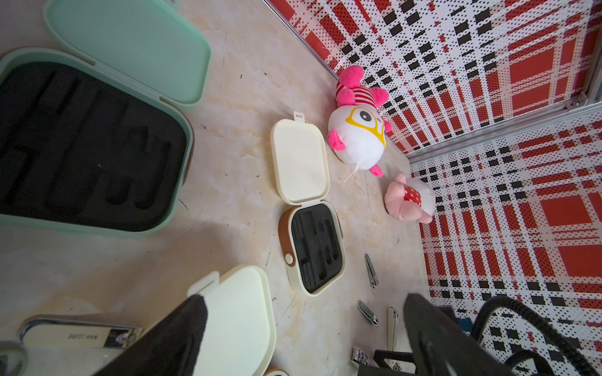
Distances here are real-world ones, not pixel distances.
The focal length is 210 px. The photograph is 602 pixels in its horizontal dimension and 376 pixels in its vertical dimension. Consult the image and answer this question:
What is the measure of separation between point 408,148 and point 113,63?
82.3cm

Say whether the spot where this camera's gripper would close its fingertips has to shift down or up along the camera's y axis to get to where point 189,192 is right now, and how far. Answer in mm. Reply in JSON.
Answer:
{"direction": "up", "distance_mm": 45}

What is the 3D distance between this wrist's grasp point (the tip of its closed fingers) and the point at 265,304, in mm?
121

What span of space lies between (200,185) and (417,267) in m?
0.606

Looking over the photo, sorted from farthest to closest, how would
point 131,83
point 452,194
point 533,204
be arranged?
point 452,194 > point 533,204 > point 131,83

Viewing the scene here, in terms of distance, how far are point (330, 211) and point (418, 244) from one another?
449mm

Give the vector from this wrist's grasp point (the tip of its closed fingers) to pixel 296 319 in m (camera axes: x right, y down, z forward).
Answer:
(-0.008, 0.098, 0.155)

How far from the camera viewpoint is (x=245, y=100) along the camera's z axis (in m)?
0.267

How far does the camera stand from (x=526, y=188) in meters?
0.586

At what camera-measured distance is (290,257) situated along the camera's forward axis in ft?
0.804

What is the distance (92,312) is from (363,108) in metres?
0.384

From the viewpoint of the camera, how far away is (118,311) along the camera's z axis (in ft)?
0.471

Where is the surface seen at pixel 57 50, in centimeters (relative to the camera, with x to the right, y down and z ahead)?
(-16.0, -8.2, 13.7)

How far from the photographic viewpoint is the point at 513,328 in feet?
1.756

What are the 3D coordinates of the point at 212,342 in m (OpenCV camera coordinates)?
(-0.069, 0.112, 0.160)

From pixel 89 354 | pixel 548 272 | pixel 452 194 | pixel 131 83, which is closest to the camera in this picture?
pixel 89 354

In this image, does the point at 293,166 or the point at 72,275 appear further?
the point at 293,166

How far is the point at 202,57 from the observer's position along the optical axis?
0.227m

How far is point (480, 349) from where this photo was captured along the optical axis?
0.063 metres

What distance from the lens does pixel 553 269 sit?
51.5 cm

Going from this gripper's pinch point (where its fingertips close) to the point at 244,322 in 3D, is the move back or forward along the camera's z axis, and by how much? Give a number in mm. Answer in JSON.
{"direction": "forward", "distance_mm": 87}

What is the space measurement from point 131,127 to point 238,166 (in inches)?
3.86

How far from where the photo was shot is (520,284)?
0.547m

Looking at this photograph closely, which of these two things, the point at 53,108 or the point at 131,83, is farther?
the point at 131,83

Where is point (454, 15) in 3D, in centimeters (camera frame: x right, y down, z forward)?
(29.0, -30.7, 40.4)

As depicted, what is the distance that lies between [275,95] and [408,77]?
404 mm

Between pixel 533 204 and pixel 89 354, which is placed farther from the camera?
pixel 533 204
